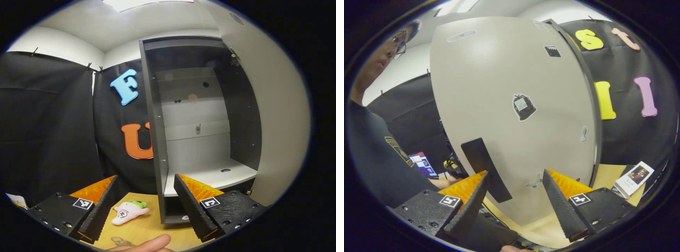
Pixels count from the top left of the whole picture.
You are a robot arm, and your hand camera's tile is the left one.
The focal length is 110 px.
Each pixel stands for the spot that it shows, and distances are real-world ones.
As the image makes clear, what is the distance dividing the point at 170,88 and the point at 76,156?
0.808 meters

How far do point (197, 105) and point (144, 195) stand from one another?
2.507 feet

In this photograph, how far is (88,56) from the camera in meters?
0.985

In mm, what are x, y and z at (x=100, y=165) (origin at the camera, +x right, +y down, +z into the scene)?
(-545, 382, 745)

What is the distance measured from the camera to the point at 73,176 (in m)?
0.501

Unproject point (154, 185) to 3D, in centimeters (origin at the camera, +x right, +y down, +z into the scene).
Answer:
(-8.3, 48.8, 69.3)

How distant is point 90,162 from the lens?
0.668 m

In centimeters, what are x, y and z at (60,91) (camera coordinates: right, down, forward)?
(-73.1, -28.5, 47.1)

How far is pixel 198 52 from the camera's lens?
35.4 centimetres

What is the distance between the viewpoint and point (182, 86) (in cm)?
53.5

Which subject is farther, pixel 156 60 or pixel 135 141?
pixel 135 141

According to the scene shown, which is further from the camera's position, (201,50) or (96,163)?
(96,163)

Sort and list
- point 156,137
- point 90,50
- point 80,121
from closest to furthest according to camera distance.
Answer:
point 156,137, point 80,121, point 90,50

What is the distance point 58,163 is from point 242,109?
1053 mm

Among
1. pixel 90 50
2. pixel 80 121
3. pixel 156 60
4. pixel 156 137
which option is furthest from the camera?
pixel 90 50

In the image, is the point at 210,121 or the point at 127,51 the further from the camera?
the point at 127,51

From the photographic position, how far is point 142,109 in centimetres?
76.0

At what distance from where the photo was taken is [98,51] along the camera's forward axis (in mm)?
1148

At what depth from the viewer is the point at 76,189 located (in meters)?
0.486

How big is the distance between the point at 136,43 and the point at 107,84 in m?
1.077

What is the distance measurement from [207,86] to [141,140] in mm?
556

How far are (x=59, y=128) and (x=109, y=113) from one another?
0.417 meters

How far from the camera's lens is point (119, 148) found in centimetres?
74.8
